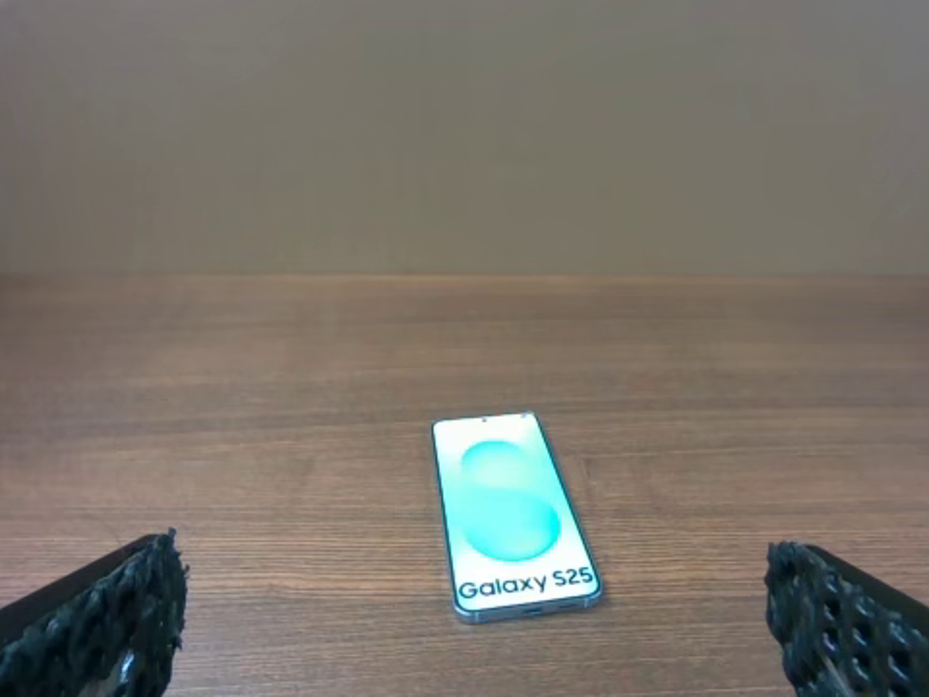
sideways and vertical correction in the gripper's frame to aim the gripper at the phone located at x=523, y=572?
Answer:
0.7 in right and 6.1 in down
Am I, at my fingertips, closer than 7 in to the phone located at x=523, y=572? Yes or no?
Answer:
no
